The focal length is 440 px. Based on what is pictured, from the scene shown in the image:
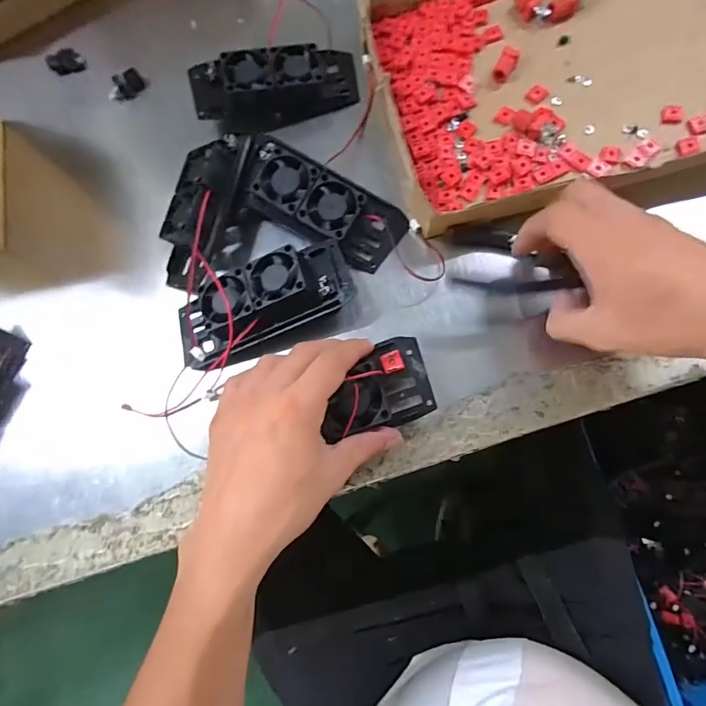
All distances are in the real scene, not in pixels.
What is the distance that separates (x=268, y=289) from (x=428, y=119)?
7.69 inches

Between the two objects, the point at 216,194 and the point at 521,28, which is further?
the point at 521,28

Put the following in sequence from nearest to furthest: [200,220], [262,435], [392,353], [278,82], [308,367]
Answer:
1. [262,435]
2. [308,367]
3. [392,353]
4. [200,220]
5. [278,82]

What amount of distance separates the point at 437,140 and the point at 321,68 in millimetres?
116

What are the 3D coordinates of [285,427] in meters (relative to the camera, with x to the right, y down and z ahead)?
(-0.036, 0.040, 0.231)

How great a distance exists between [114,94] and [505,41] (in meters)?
0.36

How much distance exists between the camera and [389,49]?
38.6 cm

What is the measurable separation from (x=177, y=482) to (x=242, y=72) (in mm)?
329

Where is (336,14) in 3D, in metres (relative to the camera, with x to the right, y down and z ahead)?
(-0.016, -0.322, 0.429)

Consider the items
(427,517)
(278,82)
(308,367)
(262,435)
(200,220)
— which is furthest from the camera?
(427,517)

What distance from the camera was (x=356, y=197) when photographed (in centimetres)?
32.9

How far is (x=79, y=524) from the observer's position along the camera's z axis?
313 millimetres

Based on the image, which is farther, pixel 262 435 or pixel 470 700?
pixel 470 700

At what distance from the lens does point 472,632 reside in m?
0.45

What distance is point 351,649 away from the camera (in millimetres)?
471

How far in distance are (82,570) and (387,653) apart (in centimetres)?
32.6

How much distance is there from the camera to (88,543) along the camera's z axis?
1.021 ft

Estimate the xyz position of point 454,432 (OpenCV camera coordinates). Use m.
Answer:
(0.072, 0.057, 0.308)

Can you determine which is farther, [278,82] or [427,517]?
[427,517]

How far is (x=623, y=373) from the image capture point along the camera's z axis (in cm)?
30.5

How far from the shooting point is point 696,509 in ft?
2.44

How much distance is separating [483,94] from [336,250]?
18.8 cm

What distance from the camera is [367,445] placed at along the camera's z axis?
277 millimetres
